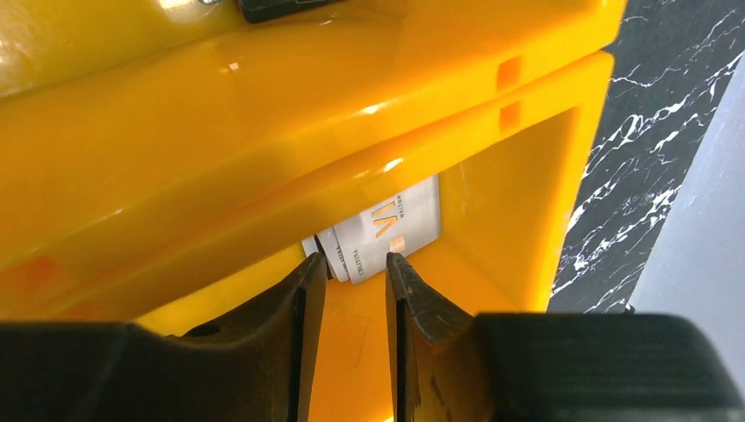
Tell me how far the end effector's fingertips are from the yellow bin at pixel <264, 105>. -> 4 in
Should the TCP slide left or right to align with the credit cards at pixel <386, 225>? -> Right
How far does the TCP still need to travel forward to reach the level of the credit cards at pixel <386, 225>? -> 1 in
